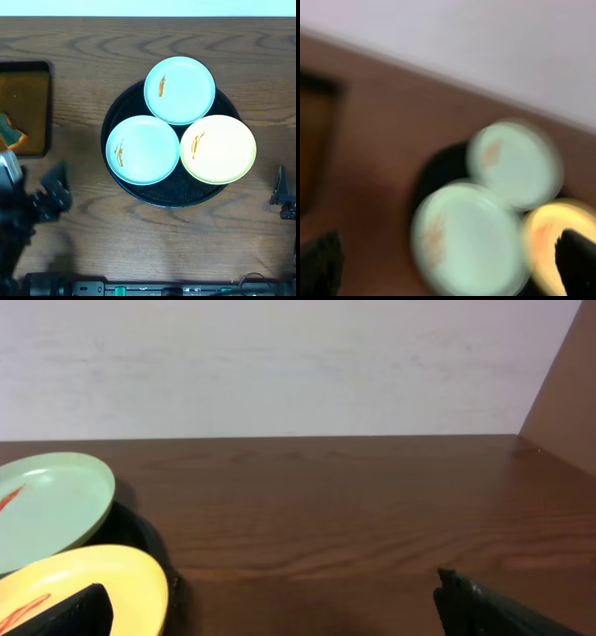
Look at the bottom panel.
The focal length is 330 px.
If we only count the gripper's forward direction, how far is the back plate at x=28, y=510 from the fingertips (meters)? 0.27 m.
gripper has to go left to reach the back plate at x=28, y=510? Yes.
